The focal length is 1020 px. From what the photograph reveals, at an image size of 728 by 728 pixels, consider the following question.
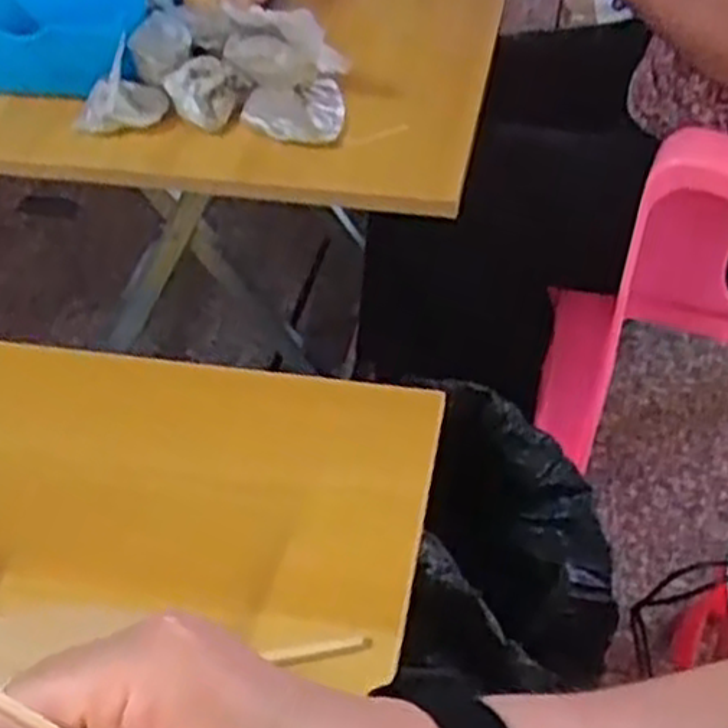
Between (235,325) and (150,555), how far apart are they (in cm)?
77.6

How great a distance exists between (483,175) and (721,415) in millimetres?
475

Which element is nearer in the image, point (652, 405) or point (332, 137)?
point (332, 137)

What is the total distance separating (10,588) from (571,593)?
0.483 meters

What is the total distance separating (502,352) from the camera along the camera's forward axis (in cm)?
100.6

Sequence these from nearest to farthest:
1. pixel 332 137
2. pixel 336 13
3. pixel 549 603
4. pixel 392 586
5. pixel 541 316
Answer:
1. pixel 392 586
2. pixel 332 137
3. pixel 549 603
4. pixel 541 316
5. pixel 336 13

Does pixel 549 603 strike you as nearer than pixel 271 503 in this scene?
No

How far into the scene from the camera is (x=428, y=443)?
56.1 centimetres

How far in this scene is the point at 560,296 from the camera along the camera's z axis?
90.3 cm

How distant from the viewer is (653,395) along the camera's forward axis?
1185mm

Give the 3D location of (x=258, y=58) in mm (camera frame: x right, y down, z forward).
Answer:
(-80, -233, 779)

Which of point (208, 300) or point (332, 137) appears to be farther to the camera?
point (208, 300)

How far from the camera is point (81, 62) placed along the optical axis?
30.73 inches

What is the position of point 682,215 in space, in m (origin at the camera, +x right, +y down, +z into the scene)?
(0.238, -0.111, 0.758)

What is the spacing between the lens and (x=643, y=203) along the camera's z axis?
753 mm

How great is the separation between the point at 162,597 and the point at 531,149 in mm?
507

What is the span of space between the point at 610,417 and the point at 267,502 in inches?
28.76

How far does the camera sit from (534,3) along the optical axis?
6.262 feet

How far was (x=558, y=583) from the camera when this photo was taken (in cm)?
83.3

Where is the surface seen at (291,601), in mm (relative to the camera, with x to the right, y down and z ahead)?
(-35, 117, 498)

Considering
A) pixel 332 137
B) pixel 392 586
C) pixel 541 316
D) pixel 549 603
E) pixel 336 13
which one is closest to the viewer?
pixel 392 586

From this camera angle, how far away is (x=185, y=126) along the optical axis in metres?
0.768

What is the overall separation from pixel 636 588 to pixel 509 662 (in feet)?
1.095
